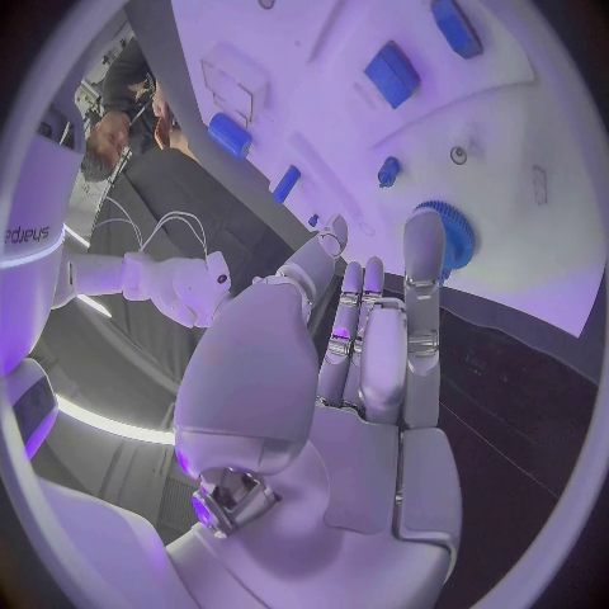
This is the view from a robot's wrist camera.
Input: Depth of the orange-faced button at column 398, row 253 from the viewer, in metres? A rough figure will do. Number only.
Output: Not in frame
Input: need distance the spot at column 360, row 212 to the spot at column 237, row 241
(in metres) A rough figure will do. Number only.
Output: 1.09
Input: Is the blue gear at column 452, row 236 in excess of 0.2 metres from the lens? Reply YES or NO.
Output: NO
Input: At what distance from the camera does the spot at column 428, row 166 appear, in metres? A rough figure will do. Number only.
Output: 0.08
